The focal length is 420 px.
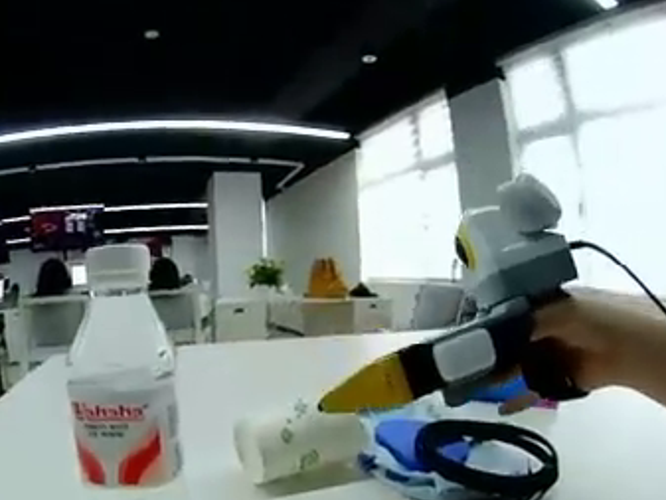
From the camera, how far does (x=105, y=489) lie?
149mm

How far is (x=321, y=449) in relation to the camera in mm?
293

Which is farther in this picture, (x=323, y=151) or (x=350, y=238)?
(x=323, y=151)

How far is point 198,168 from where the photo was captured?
5.92 m

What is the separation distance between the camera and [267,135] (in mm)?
5161

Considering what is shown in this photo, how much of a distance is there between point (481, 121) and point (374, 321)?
2.01m

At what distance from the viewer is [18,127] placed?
3323 mm

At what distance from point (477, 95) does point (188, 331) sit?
307.8 cm

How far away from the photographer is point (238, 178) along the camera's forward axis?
6.03m

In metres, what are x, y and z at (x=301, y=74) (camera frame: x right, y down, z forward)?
(-0.228, -1.697, 3.737)

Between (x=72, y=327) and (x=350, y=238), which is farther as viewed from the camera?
(x=350, y=238)

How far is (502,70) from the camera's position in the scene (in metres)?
3.04

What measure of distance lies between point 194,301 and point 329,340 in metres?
2.21

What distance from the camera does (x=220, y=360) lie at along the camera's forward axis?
0.81m

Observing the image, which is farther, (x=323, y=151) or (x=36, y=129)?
(x=323, y=151)

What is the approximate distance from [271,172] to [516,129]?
4.10 metres

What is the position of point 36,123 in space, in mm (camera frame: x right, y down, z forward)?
(-2897, -1529, 3399)

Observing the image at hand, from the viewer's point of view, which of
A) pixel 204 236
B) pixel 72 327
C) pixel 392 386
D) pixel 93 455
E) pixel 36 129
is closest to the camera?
pixel 93 455

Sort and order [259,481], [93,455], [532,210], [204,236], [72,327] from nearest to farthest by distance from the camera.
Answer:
[93,455], [532,210], [259,481], [72,327], [204,236]

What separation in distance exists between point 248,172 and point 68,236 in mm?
3219

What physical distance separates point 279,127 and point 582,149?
3.33 m

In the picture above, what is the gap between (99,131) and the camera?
3984 millimetres

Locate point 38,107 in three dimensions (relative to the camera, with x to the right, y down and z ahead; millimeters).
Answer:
(-2692, -1598, 3172)
